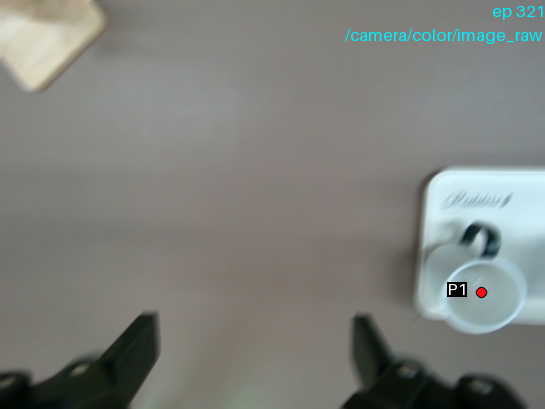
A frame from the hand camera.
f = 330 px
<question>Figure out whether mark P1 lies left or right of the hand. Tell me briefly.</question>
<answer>Confirmed: right.</answer>
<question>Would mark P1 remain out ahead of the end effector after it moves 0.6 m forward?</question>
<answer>Nope.</answer>
